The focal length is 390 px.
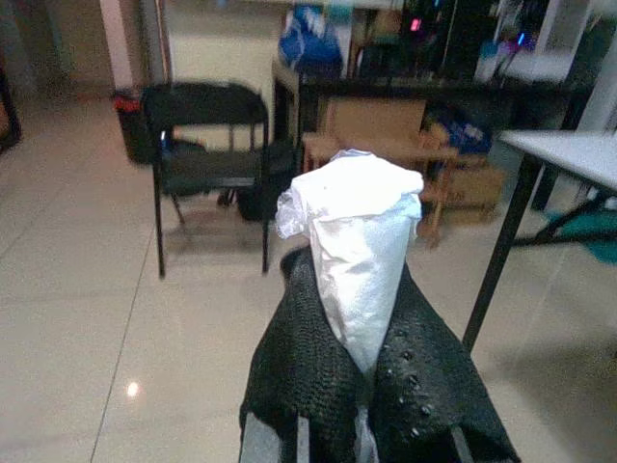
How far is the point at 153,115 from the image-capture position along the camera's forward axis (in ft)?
3.925

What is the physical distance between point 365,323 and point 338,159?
1.43 inches

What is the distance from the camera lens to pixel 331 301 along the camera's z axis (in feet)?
0.212

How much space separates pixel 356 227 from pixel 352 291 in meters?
0.011

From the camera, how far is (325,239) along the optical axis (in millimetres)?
66

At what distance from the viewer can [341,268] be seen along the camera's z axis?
2.53 inches

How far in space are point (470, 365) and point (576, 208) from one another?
93.9 cm

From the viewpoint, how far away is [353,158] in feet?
0.242

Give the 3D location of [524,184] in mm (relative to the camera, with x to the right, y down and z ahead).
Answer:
(459, -102, 832)

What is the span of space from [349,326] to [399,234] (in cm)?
1.7

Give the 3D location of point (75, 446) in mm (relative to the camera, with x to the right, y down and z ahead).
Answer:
(-529, 482, 881)

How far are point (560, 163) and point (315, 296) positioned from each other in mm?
826

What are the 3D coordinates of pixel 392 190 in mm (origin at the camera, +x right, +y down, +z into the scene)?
(14, -7, 66)

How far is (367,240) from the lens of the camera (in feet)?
0.209

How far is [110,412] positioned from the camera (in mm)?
952

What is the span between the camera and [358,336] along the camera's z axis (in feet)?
0.205

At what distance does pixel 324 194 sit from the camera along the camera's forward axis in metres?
0.069
